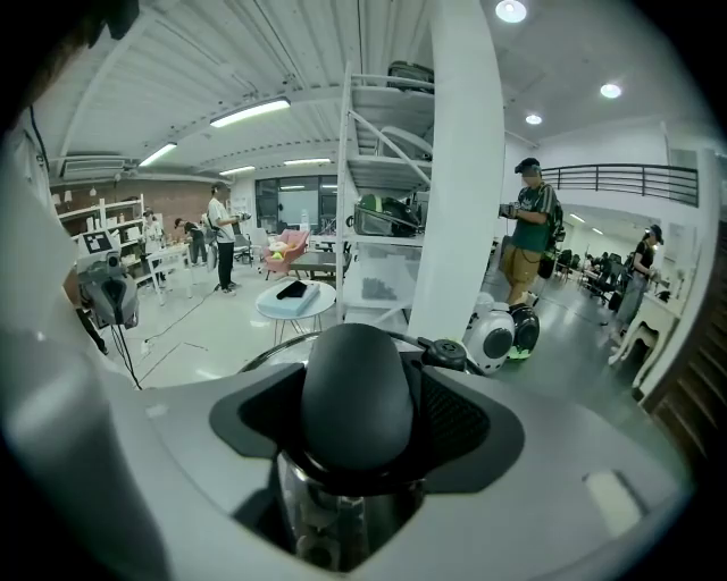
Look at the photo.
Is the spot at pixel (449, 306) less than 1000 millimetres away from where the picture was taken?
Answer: yes
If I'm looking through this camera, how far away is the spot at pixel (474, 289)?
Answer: Approximately 72.9 centimetres.
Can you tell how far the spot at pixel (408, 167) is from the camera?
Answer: Roughly 84.2 centimetres from the viewpoint.
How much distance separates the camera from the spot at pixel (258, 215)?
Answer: I'd say 517.9 centimetres.
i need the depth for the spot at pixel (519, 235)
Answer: Maybe 116.3 centimetres.
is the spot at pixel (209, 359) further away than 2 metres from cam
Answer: no
